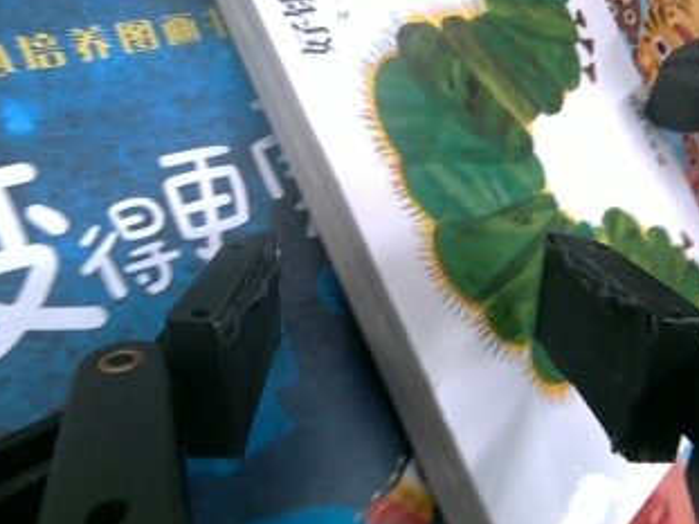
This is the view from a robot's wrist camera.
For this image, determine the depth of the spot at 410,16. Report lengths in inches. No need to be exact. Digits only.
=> 4
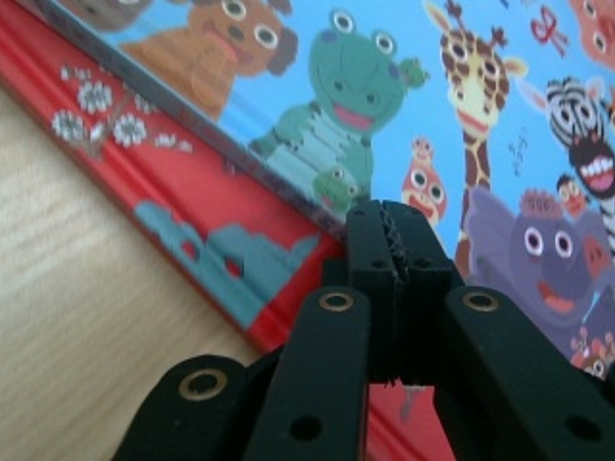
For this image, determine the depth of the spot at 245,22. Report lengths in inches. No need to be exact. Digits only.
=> 4
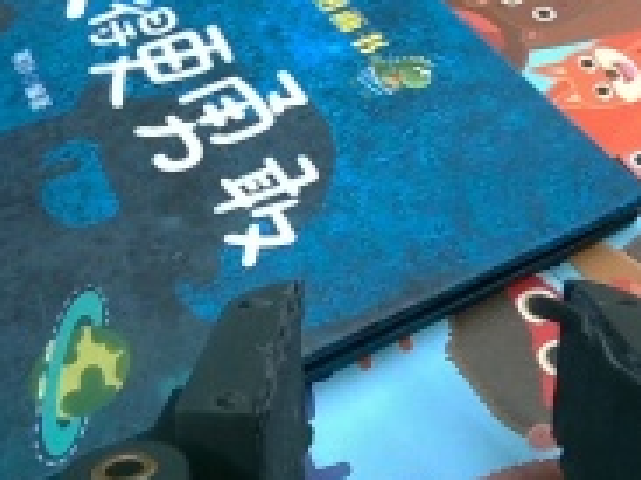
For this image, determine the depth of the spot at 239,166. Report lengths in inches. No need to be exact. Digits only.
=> 6
